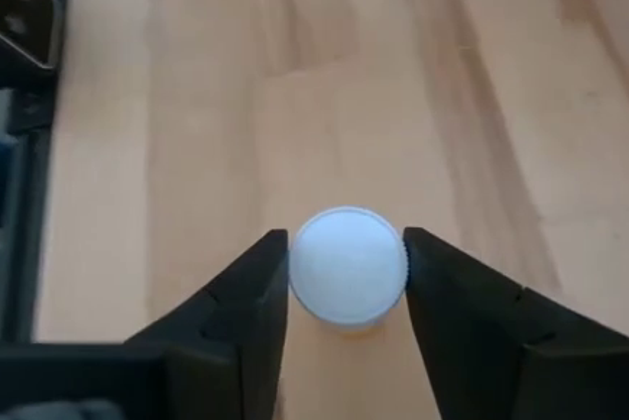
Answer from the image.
Q: Please work out how wide the white cap is.
A: 1.0 inches.
Q: the depth at the white cap?
A: 3.9 inches.
